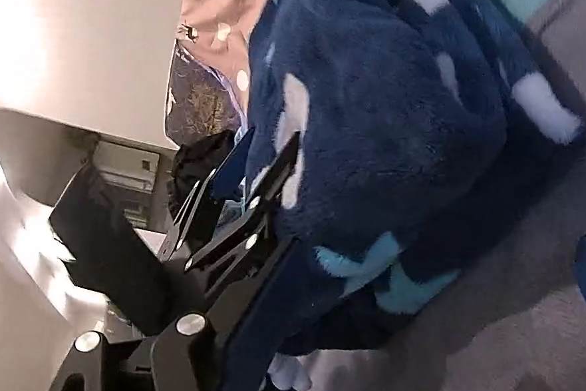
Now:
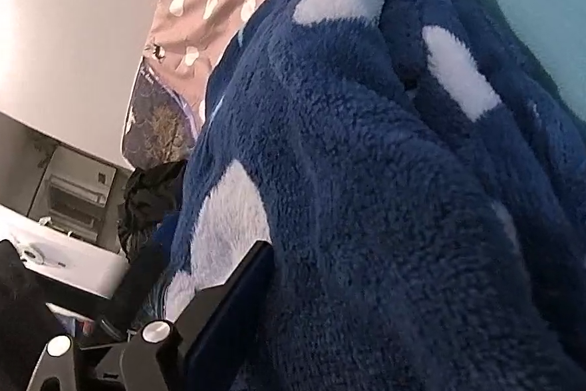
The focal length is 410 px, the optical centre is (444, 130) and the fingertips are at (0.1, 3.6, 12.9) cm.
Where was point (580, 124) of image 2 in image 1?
[511, 17]
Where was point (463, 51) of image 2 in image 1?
out of view
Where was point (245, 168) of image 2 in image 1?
[294, 75]
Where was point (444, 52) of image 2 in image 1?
out of view
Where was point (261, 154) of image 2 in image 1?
[303, 60]
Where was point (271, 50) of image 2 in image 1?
out of view
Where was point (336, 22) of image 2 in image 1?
out of view
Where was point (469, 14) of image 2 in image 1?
out of view
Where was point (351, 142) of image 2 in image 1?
[355, 30]
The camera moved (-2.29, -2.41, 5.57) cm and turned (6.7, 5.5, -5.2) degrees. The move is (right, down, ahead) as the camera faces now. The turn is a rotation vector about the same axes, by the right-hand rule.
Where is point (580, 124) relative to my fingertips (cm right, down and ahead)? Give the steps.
Same point in image 1: (511, 17)
Lens distortion: small
With the camera's turn undone = (511, 17) rotated by (-6.7, -5.5, 5.2) degrees = (477, 73)
Shift in x = 477 - 580 = -103 px
Pixels from centre = 477 - 444 = 33 px
Depth = (focal length * move right - pixels from centre * move ahead) / shift = (410 * (-2.29) - 33 * 5.57) / (-103) = (-938.9 - 183.81) / (-103) = -1122.71 / (-103) = 10.9 cm
Right of the camera: about 3.8 cm
Down from the camera: about -0.2 cm
Offset = (right, down, depth) - fingertips = (3.8, -0.2, 10.9) - (0.1, 3.6, 12.9) = (3.7, -3.8, -2.0) cm
Between the fingers? no
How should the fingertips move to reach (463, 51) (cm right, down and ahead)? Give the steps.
Same point in image 1: out of view, so can't triangulate
Depth: about 11.6 cm
Right of the camera = (x - centre x) * depth / focal length = (463 - 444) * 11.6 / 410 = 0.5 cm
Down from the camera = (y - centre y) * depth / focal length = (51 - 130) * 11.6 / 410 = -2.2 cm
Offset = (right, down, depth) - fingertips = (0.5, -2.2, 11.6) - (0.1, 3.6, 12.9) = (0.4, -5.8, -1.3) cm
Between the fingers? no
